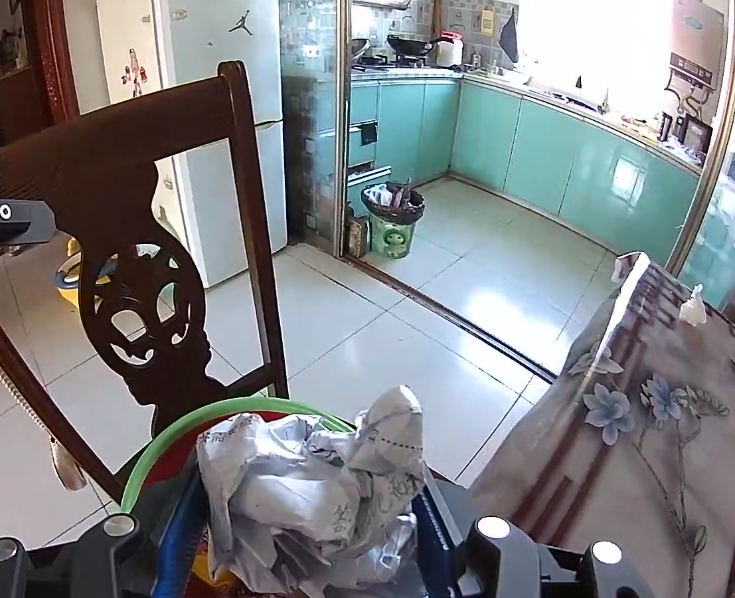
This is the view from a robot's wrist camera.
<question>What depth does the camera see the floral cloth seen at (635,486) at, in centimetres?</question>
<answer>25.1 cm</answer>
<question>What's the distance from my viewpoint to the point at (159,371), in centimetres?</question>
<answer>47.9 cm</answer>
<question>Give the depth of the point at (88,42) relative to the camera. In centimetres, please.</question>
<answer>114.1 cm</answer>
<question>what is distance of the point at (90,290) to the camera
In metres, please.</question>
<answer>0.376 m</answer>
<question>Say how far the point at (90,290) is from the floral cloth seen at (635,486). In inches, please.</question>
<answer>22.1 in</answer>
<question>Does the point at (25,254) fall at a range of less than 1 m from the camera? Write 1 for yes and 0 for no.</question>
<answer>0</answer>
